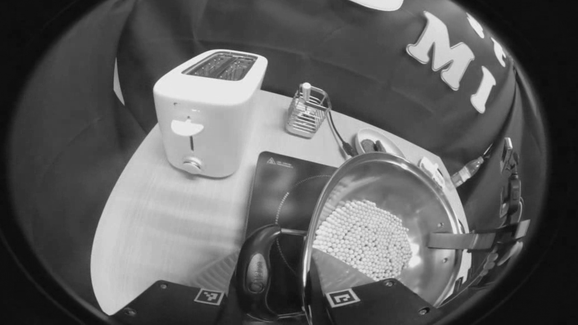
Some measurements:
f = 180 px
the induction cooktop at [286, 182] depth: 0.268 meters
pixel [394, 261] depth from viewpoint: 0.188 meters
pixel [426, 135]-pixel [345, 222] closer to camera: pixel [345, 222]
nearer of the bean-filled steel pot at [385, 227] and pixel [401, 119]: the bean-filled steel pot at [385, 227]
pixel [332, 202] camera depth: 0.200 meters
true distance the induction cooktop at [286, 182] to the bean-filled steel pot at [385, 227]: 0.169 meters
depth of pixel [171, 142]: 0.207 meters
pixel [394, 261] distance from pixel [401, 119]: 0.678 meters
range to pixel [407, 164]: 0.222 meters
